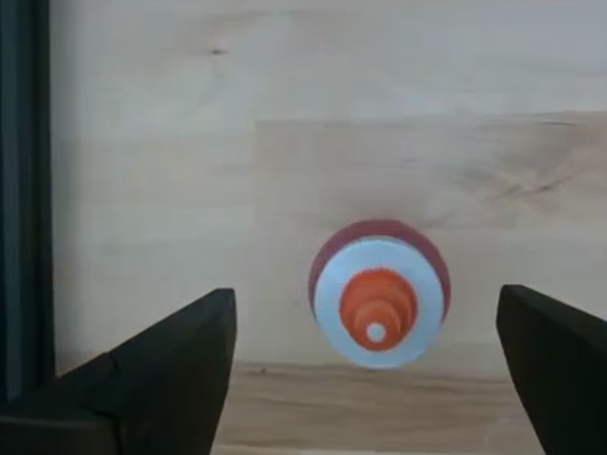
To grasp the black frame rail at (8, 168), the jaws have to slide left.
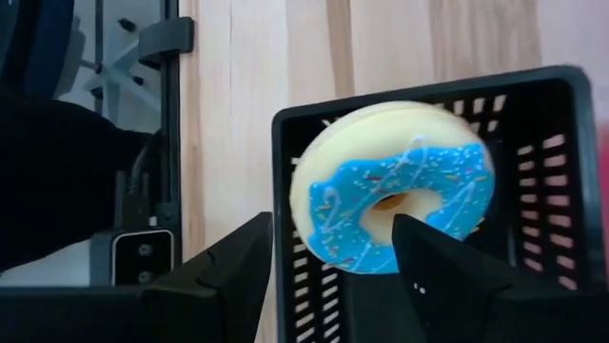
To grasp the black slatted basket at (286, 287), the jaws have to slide left.
